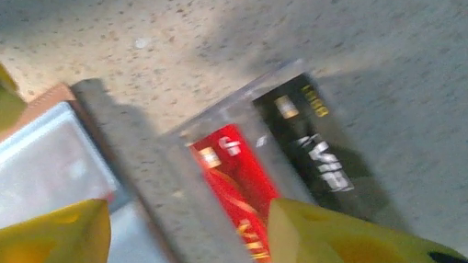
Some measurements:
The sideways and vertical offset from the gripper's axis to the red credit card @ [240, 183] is 2.7 centimeters right and 5.2 centimeters down.
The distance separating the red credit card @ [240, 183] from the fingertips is 9.3 centimeters.
